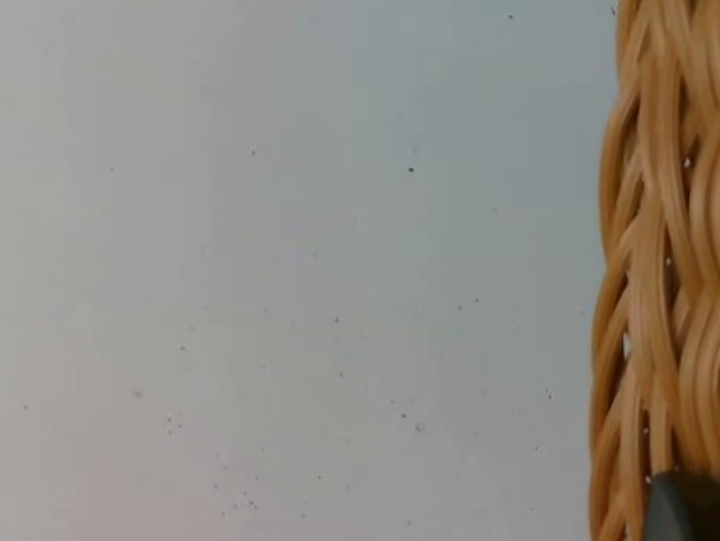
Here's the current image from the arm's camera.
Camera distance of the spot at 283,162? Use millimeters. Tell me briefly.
Roughly 289mm.
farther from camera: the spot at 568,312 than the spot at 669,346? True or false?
True.
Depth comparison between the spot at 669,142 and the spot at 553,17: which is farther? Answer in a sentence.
The spot at 553,17 is further away.
